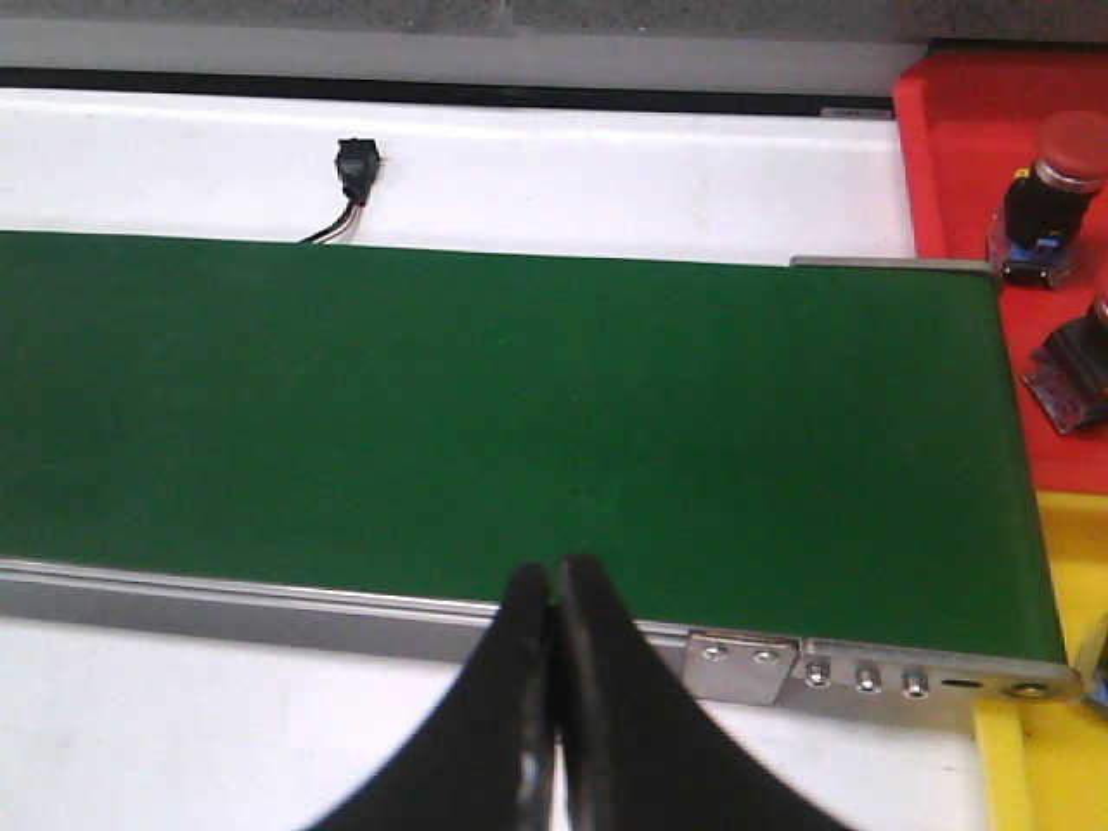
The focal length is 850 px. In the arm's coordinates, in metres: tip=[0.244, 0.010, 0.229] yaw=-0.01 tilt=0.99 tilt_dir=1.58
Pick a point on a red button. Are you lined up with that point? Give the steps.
Red button: at (1070, 137)
Spot straight below the gripper: (589, 829)
Gap right in the image ≈ 0.207 m
Gap up in the image ≈ 0.246 m
Image right, in the arm's axes = (cos(yaw), sin(yaw)) = (cos(-0.01), sin(-0.01)) = (1.000, -0.010)
Image up, in the arm's axes = (-sin(yaw), cos(yaw)) = (0.010, 1.000)
Move = gap right * image right + gap up * image up = 0.207 * (1.000, -0.010) + 0.246 * (0.010, 1.000) = (0.209, 0.244) m
New position = tip + move = (0.244, 0.010) + (0.209, 0.244) = (0.453, 0.254) m
Distance to move = sqrt(0.209^2 + 0.244^2) = 0.321 m
Lined up (within 0.02 m)? 0.321 >= 0.02, so no
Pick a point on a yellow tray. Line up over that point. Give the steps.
Yellow tray: at (1044, 752)
Spot straight below the gripper: (589, 829)
Gap right in the image ≈ 0.159 m
Gap up in the image ≈ 0.032 m
Image right, in the arm's axes = (cos(yaw), sin(yaw)) = (cos(-0.01), sin(-0.01)) = (1.000, -0.010)
Image up, in the arm's axes = (-sin(yaw), cos(yaw)) = (0.010, 1.000)
Move = gap right * image right + gap up * image up = 0.159 * (1.000, -0.010) + 0.032 * (0.010, 1.000) = (0.159, 0.030) m
New position = tip + move = (0.244, 0.010) + (0.159, 0.030) = (0.403, 0.040) m
Distance to move = sqrt(0.159^2 + 0.030^2) = 0.162 m
Lined up before moving (within 0.02 m)? 0.162 >= 0.02, so no
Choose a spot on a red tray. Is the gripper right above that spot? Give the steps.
Red tray: at (972, 111)
Spot straight below the gripper: (589, 829)
Gap right in the image ≈ 0.218 m
Gap up in the image ≈ 0.348 m
Image right, in the arm's axes = (cos(yaw), sin(yaw)) = (cos(-0.01), sin(-0.01)) = (1.000, -0.010)
Image up, in the arm's axes = (-sin(yaw), cos(yaw)) = (0.010, 1.000)
Move = gap right * image right + gap up * image up = 0.218 * (1.000, -0.010) + 0.348 * (0.010, 1.000) = (0.221, 0.346) m
New position = tip + move = (0.244, 0.010) + (0.221, 0.346) = (0.465, 0.356) m
Distance to move = sqrt(0.221^2 + 0.346^2) = 0.411 m
Lined up (within 0.02 m)? 0.411 >= 0.02, so no
